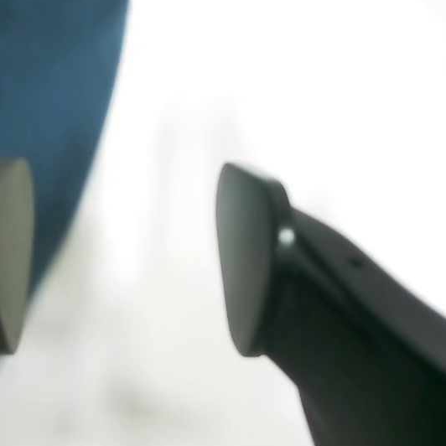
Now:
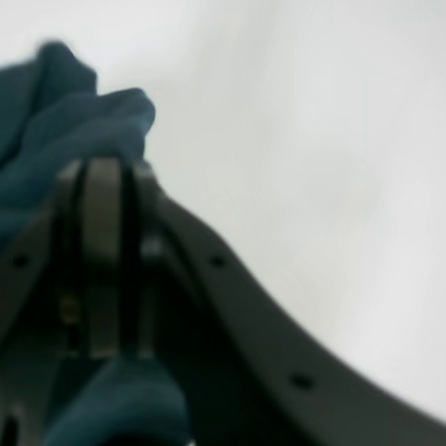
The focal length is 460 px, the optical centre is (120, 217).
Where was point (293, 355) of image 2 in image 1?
on the gripper
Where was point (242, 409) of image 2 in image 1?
on the gripper
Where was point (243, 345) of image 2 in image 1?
on the gripper
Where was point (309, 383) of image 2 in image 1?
on the gripper
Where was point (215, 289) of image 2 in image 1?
on the gripper
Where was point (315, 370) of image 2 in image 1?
on the gripper
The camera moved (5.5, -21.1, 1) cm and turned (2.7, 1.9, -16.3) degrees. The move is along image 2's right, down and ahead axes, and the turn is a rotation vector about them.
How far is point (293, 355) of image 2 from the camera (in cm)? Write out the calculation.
Same point in image 1: it moves with the camera, so can't triangulate
Depth by eye ≈ 6.3 cm
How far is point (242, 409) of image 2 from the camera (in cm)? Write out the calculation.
Same point in image 1: it moves with the camera, so can't triangulate
Depth by eye ≈ 6.5 cm
